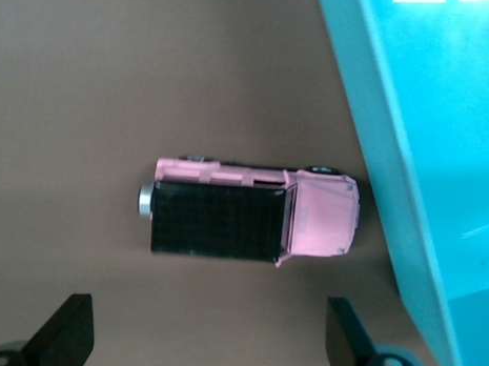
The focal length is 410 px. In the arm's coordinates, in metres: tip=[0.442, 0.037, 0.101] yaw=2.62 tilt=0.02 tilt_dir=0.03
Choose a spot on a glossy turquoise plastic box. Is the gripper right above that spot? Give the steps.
Glossy turquoise plastic box: pixel (455, 66)
Where the gripper would land: (221, 248)
Gap right in the image ≈ 0.146 m
Gap up in the image ≈ 0.103 m
Image right, in the arm's axes = (cos(yaw), sin(yaw)) = (cos(2.62), sin(2.62)) = (-0.867, 0.498)
Image up, in the arm's axes = (-sin(yaw), cos(yaw)) = (-0.498, -0.867)
Move = gap right × image right + gap up × image up = 0.146 × (-0.867, 0.498) + 0.103 × (-0.498, -0.867) = (-0.178, -0.017) m
New position = tip + move = (0.442, 0.037) + (-0.178, -0.017) = (0.264, 0.020) m
Length of the move = √((-0.178)² + (-0.017)²) = 0.179 m
Lined up (within 0.02 m)? 0.179 ≥ 0.02, so no
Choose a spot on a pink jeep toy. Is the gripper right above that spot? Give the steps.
Pink jeep toy: pixel (208, 207)
Where the gripper would land: (221, 248)
Gap right in the image ≈ -0.007 m
Gap up in the image ≈ 0.024 m
Image right, in the arm's axes = (cos(yaw), sin(yaw)) = (cos(2.62), sin(2.62)) = (-0.867, 0.498)
Image up, in the arm's axes = (-sin(yaw), cos(yaw)) = (-0.498, -0.867)
Move = gap right × image right + gap up × image up = -0.007 × (-0.867, 0.498) + 0.024 × (-0.498, -0.867) = (-0.006, -0.024) m
New position = tip + move = (0.442, 0.037) + (-0.006, -0.024) = (0.436, 0.013) m
Length of the move = √((-0.006)² + (-0.024)²) = 0.025 m
Lined up (within 0.02 m)? 0.025 ≥ 0.02, so no
